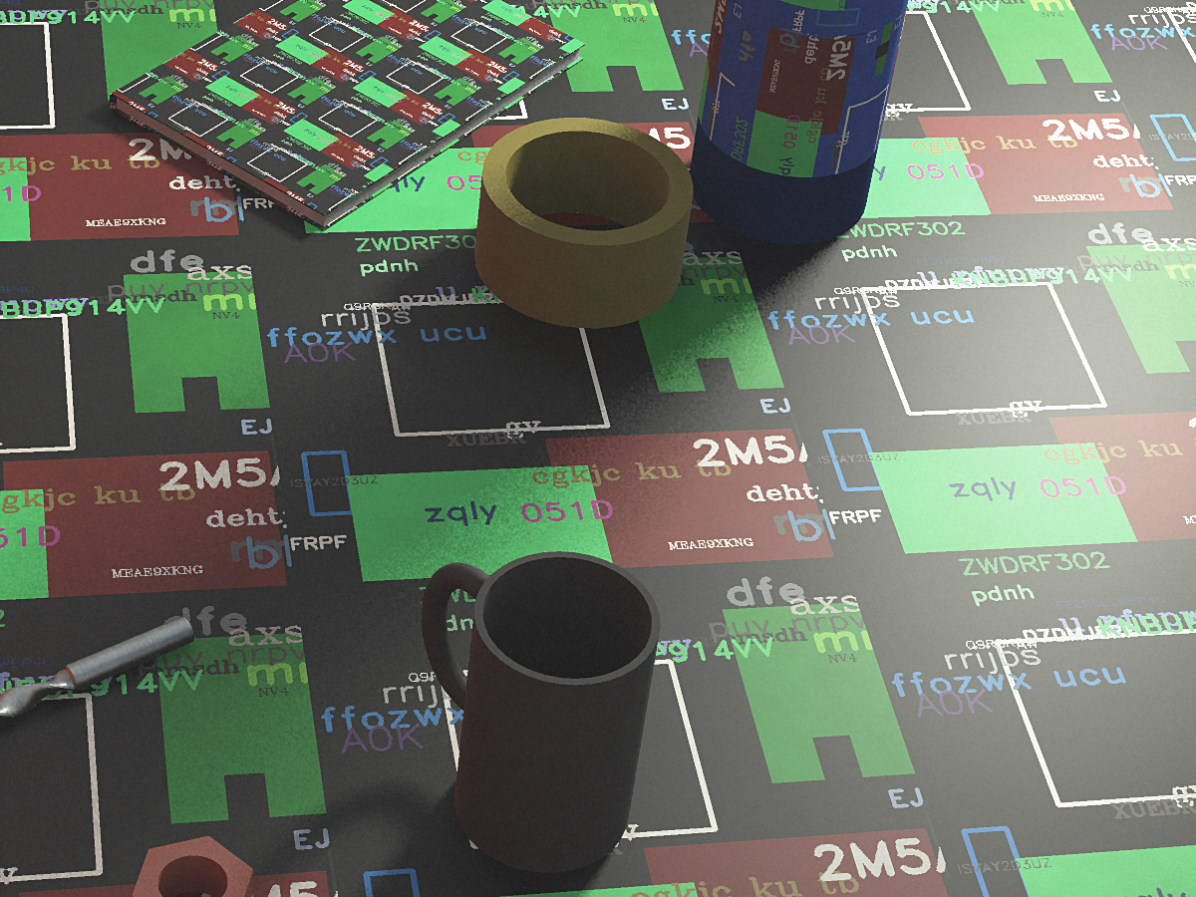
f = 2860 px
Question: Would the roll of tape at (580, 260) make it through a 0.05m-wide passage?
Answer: No.

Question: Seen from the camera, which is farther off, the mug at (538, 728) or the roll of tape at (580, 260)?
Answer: The roll of tape.

